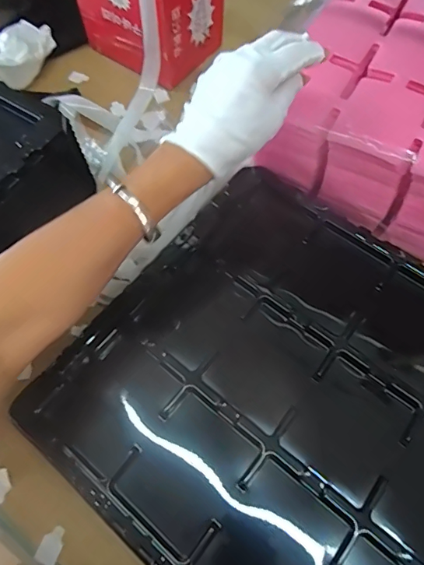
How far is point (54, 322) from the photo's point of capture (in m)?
0.33

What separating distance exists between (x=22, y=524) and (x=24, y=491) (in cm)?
2.4

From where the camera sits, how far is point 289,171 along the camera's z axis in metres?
0.47

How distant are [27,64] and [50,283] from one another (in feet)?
1.38

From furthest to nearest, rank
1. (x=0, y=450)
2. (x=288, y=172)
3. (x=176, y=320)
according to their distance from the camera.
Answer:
(x=176, y=320) > (x=288, y=172) > (x=0, y=450)

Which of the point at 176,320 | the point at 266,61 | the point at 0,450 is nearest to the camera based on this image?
the point at 266,61

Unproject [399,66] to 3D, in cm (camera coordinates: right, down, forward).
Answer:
(18.7, -21.5, 43.7)

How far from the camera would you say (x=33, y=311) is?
31.1 centimetres

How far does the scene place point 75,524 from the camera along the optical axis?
390 mm

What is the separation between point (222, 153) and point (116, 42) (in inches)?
12.97

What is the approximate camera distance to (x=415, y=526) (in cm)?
46.7

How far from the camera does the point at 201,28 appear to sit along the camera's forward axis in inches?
22.09

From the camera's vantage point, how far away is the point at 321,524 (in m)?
0.35

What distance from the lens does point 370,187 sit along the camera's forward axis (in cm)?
43.3

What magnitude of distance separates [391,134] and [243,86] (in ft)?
0.54

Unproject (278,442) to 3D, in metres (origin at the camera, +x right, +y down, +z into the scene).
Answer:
(0.053, 0.125, 0.379)

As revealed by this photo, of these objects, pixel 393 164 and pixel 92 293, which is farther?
pixel 393 164

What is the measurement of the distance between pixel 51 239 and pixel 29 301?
0.04 metres

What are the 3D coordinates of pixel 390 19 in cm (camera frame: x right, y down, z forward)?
(19.1, -28.0, 46.4)

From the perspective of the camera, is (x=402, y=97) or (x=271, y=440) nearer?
(x=271, y=440)

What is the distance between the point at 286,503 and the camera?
0.36m

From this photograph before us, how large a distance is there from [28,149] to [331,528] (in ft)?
1.22

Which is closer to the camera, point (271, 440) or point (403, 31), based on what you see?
point (271, 440)
